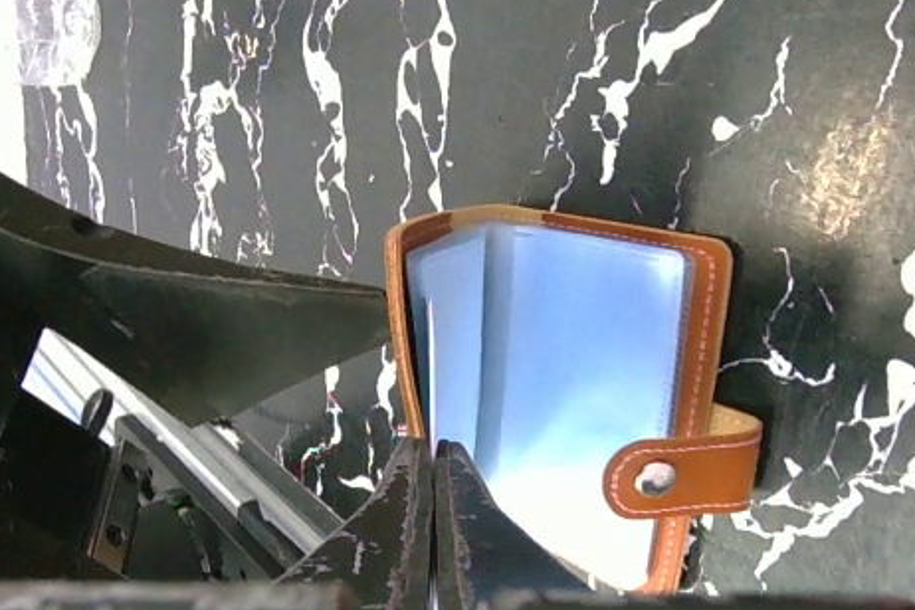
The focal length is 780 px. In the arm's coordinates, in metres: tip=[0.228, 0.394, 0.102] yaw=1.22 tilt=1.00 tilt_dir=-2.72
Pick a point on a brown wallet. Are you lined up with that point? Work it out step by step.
Brown wallet: pixel (686, 472)
Where the gripper would land if it went straight down: (661, 388)
Offset right in the image ≈ 0.017 m
Offset up in the image ≈ -0.015 m
Image right, in the arm's axes = (cos(yaw), sin(yaw)) = (cos(1.22), sin(1.22)) = (0.344, 0.939)
Image up, in the arm's axes = (-sin(yaw), cos(yaw)) = (-0.939, 0.344)
Move = offset right × image right + offset up × image up = 0.017 × (0.344, 0.939) + (-0.015) × (-0.939, 0.344) = (0.020, 0.011) m
Goal = tip + move = (0.228, 0.394) + (0.020, 0.011) = (0.248, 0.405) m
Length of the move = √(0.020² + 0.011²) = 0.023 m
Lined up (within 0.02 m)? 0.023 ≥ 0.02, so no
